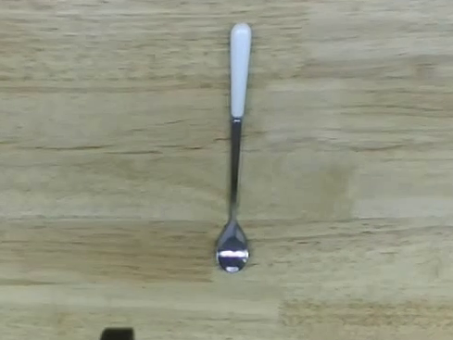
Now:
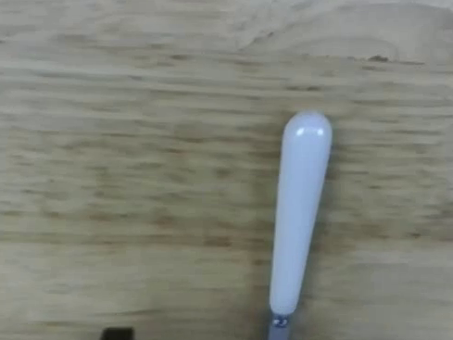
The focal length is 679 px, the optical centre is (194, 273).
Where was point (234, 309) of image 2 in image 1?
[215, 118]
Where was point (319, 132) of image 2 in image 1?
[245, 32]
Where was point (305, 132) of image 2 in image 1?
[239, 33]
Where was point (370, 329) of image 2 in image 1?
[279, 123]
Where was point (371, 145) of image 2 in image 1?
[270, 36]
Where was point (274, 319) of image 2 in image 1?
[234, 120]
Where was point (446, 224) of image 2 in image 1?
[308, 70]
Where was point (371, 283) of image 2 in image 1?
[277, 100]
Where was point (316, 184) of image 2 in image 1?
[246, 55]
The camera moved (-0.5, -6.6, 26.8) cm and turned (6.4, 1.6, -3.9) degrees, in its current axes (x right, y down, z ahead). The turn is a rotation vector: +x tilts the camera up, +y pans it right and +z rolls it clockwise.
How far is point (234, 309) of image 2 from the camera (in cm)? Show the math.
Same point in image 1: (215, 118)
Lens distortion: small
With the camera's turn undone = (215, 118) rotated by (-6.4, -1.6, 3.9) degrees = (204, 197)
Parallax in y = 197 - 309 = -112 px
Pixels from centre = 197 - 273 = -76 px
Depth = (focal length * move down - pixels from centre * move ahead) / parallax = (679 * (-6.6) - (-76) * 26.8) / (-112) = (-4481.4 - (-2036.8)) / (-112) = -2444.6 / (-112) = 21.8 cm
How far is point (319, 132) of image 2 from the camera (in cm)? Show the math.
Same point in image 1: (245, 32)
Lens distortion: small
With the camera's turn undone = (245, 32) rotated by (-6.4, -1.6, 3.9) degrees = (238, 118)
Parallax in x = 238 - 319 = -81 px
Pixels from centre = 238 - 194 = 44 px
Depth = (focal length * move right - pixels from centre * move ahead) / parallax = (679 * (-0.5) - 44 * 26.8) / (-81) = (-339.5 - 1179.2) / (-81) = -1518.7 / (-81) = 18.7 cm
